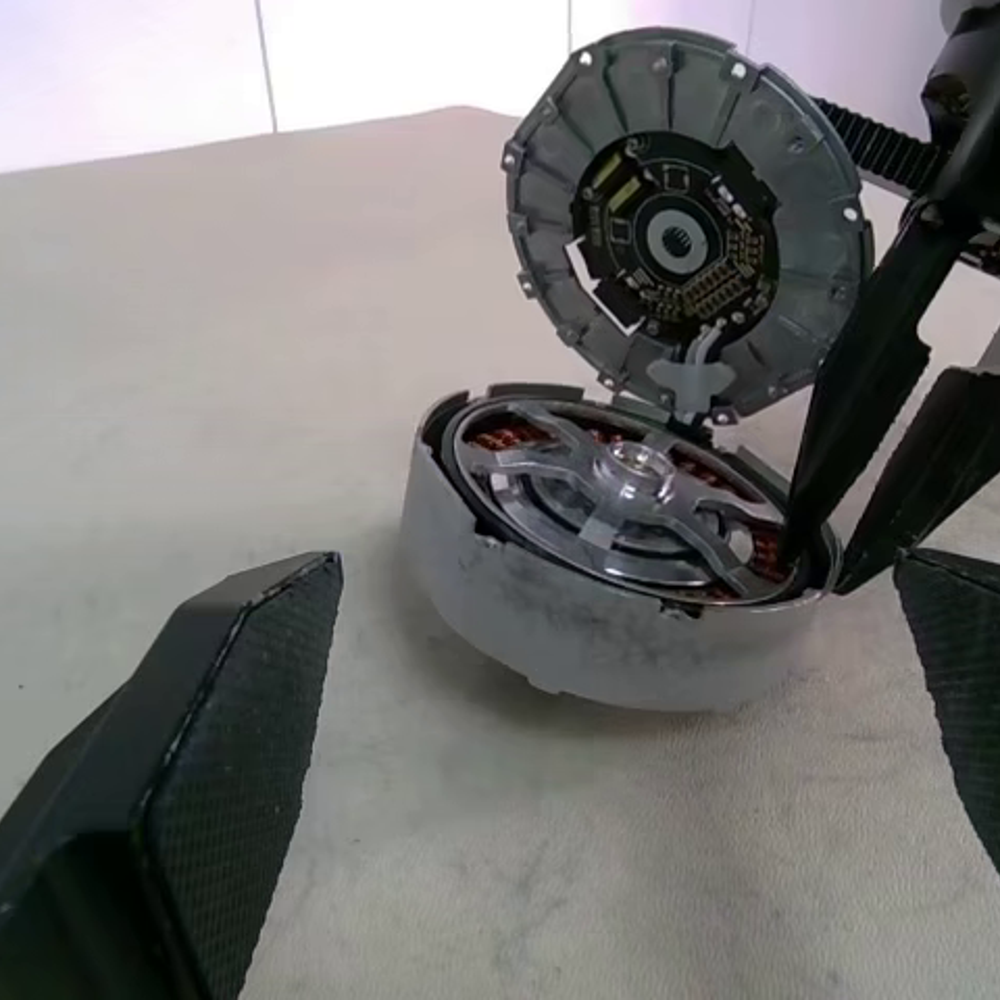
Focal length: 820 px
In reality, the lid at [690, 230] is 7.4 centimetres wide.
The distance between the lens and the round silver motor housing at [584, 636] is 13.7 centimetres.
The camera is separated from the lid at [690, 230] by 15.8 centimetres.
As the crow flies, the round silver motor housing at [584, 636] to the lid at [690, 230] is 8.1 centimetres.
